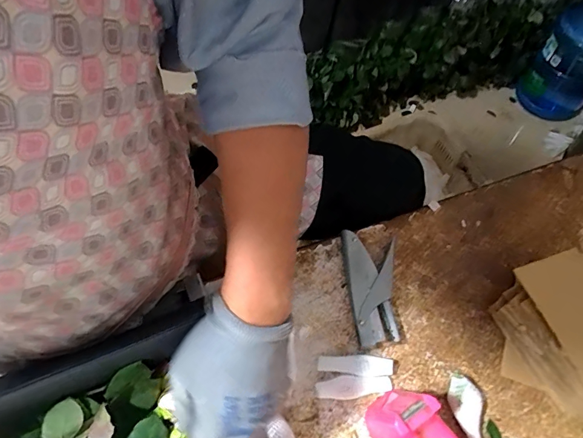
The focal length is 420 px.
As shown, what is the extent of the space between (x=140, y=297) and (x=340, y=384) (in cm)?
24.8

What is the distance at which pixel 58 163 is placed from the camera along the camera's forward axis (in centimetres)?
22.7

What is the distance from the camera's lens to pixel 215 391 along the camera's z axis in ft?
1.03

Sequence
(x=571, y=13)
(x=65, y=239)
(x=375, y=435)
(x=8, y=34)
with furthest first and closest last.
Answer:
(x=571, y=13)
(x=375, y=435)
(x=65, y=239)
(x=8, y=34)

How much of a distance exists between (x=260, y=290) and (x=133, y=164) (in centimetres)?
12.9

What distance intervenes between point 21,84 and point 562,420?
590mm

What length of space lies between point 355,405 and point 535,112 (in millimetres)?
1625

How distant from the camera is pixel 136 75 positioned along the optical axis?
0.25 metres

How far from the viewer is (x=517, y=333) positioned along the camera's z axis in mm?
494

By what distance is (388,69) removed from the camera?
1.46 metres

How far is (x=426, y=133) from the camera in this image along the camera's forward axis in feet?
4.23

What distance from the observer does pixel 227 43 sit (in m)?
0.30

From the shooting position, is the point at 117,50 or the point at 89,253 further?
the point at 89,253

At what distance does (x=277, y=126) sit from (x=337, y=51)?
109.9 centimetres

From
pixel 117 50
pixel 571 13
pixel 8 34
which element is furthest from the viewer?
pixel 571 13

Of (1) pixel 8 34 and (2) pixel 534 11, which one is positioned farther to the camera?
(2) pixel 534 11

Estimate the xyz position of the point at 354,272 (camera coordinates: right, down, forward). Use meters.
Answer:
(0.082, 0.070, 0.547)

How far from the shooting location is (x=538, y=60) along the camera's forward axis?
1578mm

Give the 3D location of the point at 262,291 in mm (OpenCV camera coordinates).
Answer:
(-22, 55, 317)

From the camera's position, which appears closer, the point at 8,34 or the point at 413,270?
the point at 8,34

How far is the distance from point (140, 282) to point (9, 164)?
201 millimetres

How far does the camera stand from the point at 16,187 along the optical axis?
0.692 ft

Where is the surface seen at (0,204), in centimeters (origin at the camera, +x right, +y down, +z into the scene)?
(-14.4, -0.7, 20.8)
